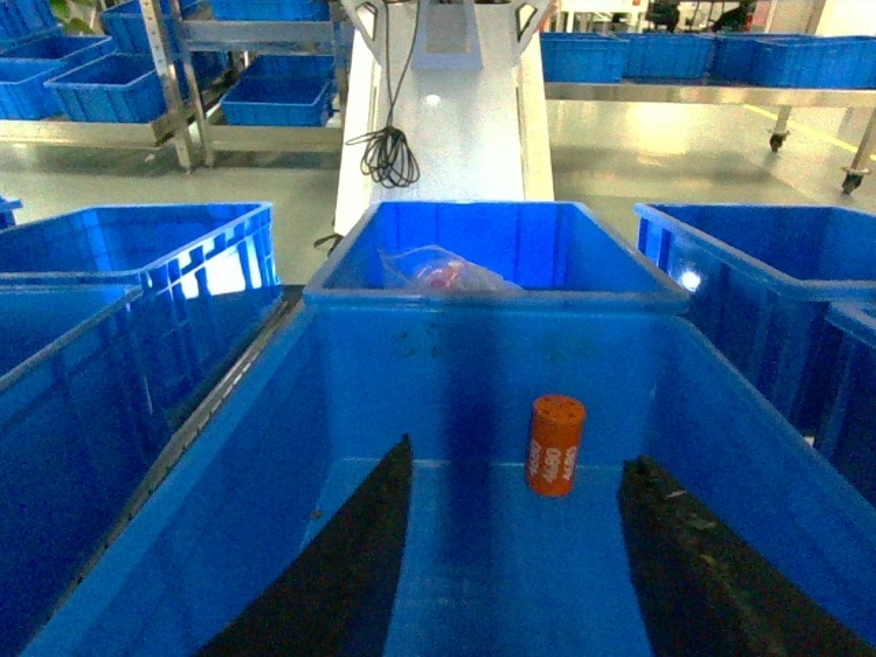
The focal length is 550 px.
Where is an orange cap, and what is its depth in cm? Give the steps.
Position in the image: (557, 414)
Endpoints: (543, 495), (563, 395)
Apparent size = √((563 - 543)² + (495 - 395)²) = 102 px
Actual size ≈ 8.9 cm
Distance = focal length · actual size / apparent size = 550 · 8.9 / 102 = 48.0 cm
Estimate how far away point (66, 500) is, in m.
0.406
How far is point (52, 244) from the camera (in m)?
0.831
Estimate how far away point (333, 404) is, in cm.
49.7
